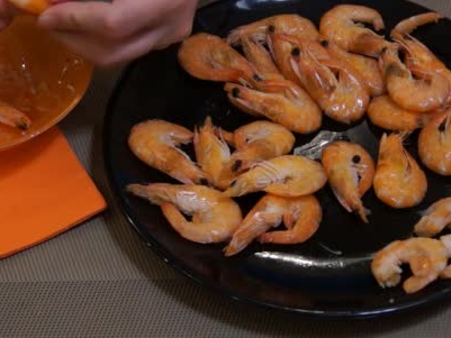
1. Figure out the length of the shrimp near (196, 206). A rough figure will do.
7 cm or so.
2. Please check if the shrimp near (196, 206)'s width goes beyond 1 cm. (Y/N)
Y
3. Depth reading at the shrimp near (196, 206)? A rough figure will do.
It's about 62 cm away.
